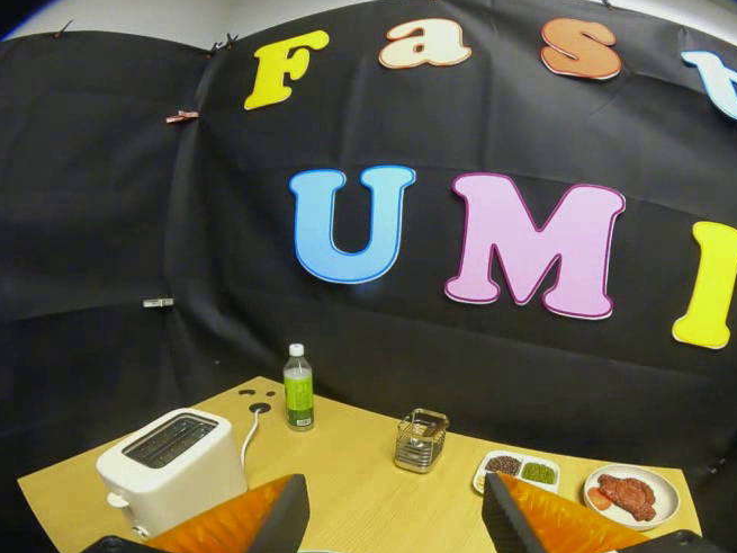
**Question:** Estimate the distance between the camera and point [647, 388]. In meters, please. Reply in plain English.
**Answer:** The distance between the camera and point [647, 388] comes out to 0.572 metres.

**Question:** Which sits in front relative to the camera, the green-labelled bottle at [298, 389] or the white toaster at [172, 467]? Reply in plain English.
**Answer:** Comparing how far the green-labelled bottle at [298, 389] and the white toaster at [172, 467] are from the camera, the nearer is the white toaster.

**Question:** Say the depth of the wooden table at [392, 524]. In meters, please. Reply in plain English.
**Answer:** The wooden table at [392, 524] lies at roughly 0.430 metres from the camera.

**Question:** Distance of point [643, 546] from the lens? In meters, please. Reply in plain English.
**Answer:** Point [643, 546] is at a depth of 0.048 metres.

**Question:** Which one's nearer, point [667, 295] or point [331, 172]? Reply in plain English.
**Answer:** Of point [667, 295] and point [331, 172], the lower depth value goes to point [667, 295].

